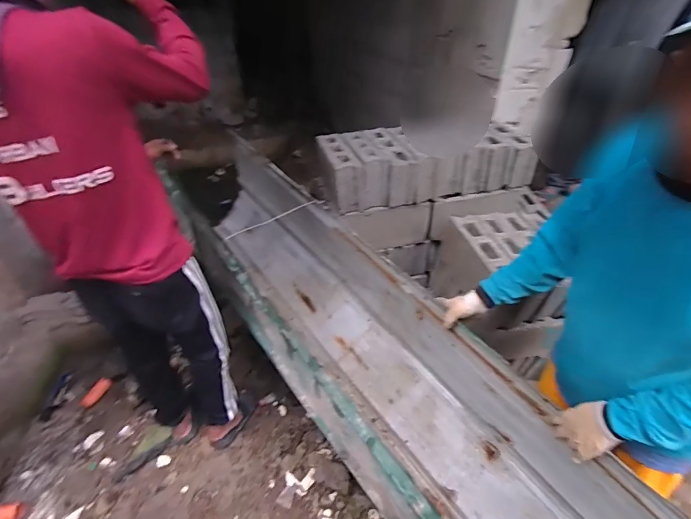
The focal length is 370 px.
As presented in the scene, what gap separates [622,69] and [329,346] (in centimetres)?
179.1

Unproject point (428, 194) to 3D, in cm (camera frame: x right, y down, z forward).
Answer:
(31.1, -24.5, 135.7)

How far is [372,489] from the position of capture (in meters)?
0.91

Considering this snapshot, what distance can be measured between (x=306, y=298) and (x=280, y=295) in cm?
11.2

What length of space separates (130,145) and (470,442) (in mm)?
1193

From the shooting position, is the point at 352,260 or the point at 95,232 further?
the point at 352,260

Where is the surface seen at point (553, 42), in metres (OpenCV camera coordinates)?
(0.884, -0.922, 1.515)

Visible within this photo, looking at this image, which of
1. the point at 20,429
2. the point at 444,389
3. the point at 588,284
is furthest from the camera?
the point at 20,429

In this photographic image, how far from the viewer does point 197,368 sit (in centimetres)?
128.8

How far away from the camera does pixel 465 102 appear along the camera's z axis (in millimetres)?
1991

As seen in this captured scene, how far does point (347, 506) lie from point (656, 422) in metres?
1.01

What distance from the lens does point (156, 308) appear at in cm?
94.8

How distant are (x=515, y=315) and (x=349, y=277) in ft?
1.97

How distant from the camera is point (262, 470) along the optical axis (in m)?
1.32

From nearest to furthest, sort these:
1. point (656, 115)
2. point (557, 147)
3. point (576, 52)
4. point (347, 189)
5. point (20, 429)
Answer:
point (656, 115) → point (347, 189) → point (20, 429) → point (576, 52) → point (557, 147)

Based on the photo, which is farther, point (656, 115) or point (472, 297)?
point (472, 297)

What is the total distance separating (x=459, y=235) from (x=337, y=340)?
0.59m

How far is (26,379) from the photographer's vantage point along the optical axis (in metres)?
1.65

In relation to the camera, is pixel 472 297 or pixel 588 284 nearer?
pixel 588 284

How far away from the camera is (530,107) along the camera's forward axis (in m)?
1.65

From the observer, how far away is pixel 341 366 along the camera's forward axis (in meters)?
1.34

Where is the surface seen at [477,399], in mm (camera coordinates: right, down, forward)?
(402, 424, 1098)

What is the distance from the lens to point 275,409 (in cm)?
148.1
